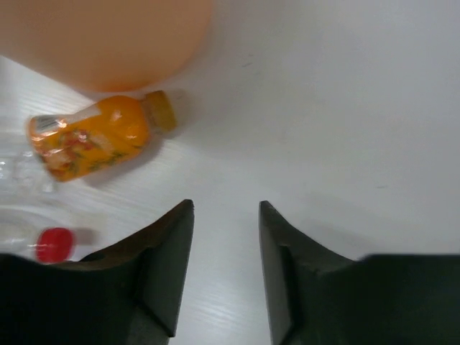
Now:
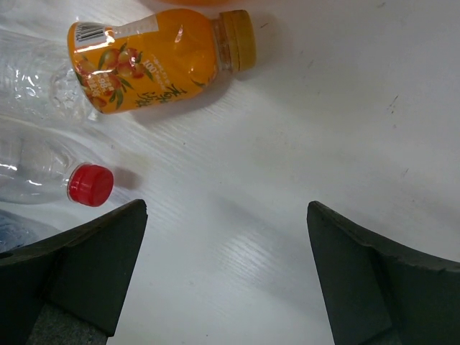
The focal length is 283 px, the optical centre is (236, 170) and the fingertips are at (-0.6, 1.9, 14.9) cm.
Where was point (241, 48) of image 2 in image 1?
[164, 116]
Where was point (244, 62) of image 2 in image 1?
[168, 126]
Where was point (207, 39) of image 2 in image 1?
[138, 114]
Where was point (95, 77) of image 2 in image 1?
[55, 155]
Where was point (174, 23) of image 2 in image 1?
[111, 107]
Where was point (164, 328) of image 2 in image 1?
out of view
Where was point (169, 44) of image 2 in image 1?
[110, 122]
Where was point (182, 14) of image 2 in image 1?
[117, 100]
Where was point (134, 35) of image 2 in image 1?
[82, 120]
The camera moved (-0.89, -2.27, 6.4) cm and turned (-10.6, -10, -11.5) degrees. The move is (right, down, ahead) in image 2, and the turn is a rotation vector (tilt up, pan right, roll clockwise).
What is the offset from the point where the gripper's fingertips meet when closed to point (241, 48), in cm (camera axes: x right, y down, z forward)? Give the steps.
Same point in image 1: (164, 116)
Lens distortion: small
With the camera's turn undone = (164, 116) rotated by (10.6, 10, 11.5) degrees = (230, 52)
Shift in x = 230 − 241 = -11 px
Pixels from centre = 230 − 236 = -6 px
Depth = (focal length × move right − pixels from centre × move ahead) / shift = (283 × (-0.89) − (-6) × 6.4) / (-11) = (-251.87 − (-38.4)) / (-11) = -213.47 / (-11) = 19.4 cm
Right of the camera = (x − centre x) × depth / focal length = (241 − 236) × 19.4 / 283 = 0.3 cm
Down from the camera = (y − centre y) × depth / focal length = (48 − 170) × 19.4 / 283 = -8.4 cm
From the fingertips = (right, down, depth) − fingertips = (0.3, -8.4, 19.4) − (-0.6, 1.9, 14.9) = (0.9, -10.3, 4.5) cm
Between the fingers? no
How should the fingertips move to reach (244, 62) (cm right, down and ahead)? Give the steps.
Same point in image 1: (168, 126)
Lens distortion: small, but the shift is too small to rely on once the turn is undone
Depth ≈ 19.4 cm
Right of the camera = (x − centre x) × depth / focal length = (244 − 236) × 19.4 / 283 = 0.5 cm
Down from the camera = (y − centre y) × depth / focal length = (62 − 170) × 19.4 / 283 = -7.4 cm
From the fingertips = (right, down, depth) − fingertips = (0.5, -7.4, 19.4) − (-0.6, 1.9, 14.9) = (1.1, -9.3, 4.5) cm
Between the fingers? no
